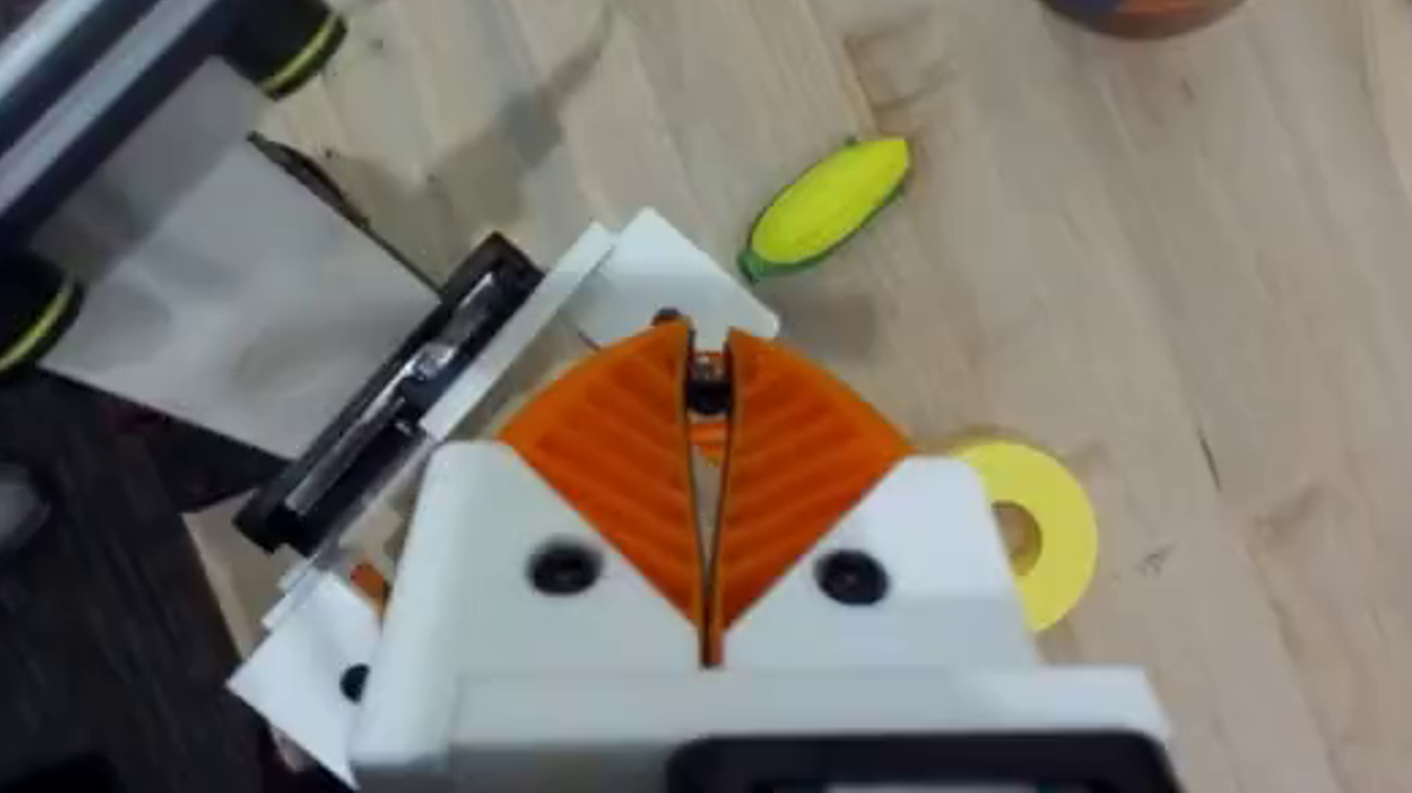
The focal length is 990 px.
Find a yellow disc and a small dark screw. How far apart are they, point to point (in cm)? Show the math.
Yellow disc: pixel (1035, 492), depth ≈ 44.7 cm
Small dark screw: pixel (566, 563), depth ≈ 13.0 cm
Gap across the image ≈ 18.5 cm
Depth gap = 44.7 - 13.0 = 31.7 cm
Total distance = sqrt(gap across the image^2 + depth gap^2) = sqrt(18.5^2 + 31.7^2) = 36.7 cm
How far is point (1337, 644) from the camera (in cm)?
47.1
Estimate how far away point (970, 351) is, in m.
0.46
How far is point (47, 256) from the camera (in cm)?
16.5
